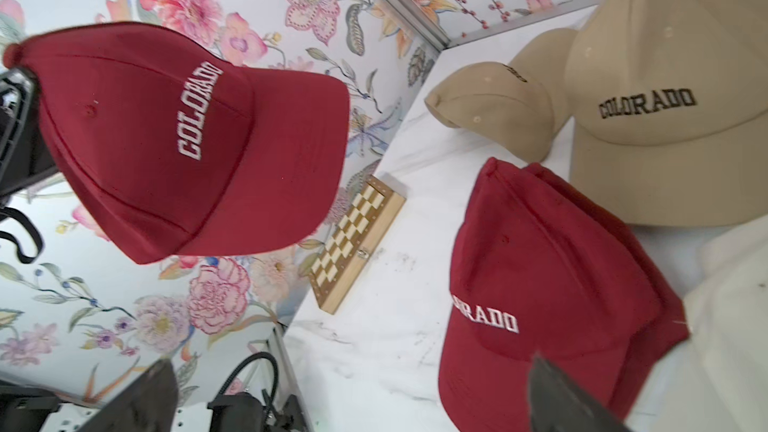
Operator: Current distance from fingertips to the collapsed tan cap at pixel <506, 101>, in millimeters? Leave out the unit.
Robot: 412
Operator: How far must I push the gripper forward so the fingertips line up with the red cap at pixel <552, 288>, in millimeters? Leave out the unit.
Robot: 144
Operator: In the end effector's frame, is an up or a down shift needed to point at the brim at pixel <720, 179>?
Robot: down
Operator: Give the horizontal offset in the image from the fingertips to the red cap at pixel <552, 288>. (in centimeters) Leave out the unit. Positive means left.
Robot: -15.0
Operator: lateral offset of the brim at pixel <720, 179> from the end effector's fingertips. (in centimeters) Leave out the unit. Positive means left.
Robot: -28.7
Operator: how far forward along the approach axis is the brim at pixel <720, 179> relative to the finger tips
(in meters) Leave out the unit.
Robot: 0.189
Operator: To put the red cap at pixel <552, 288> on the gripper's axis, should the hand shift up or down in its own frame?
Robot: down
